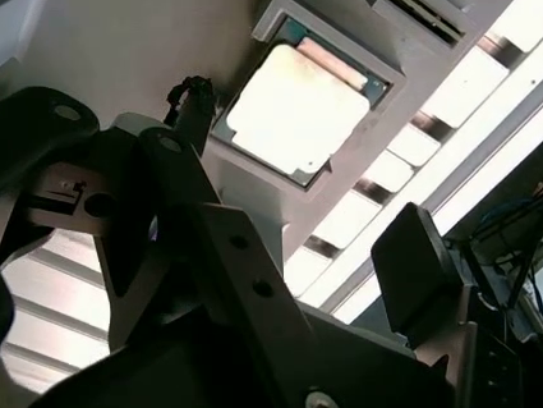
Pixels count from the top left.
distance camera the cpu at (299, 105)
Measure in cm. Round it.
=> 19
camera to the point at (298, 50) distance pls
Measure in cm. Round it.
=> 17
How long would a straight line from the point at (298, 50) to the point at (305, 267) be, in cm? Round it.
=> 12
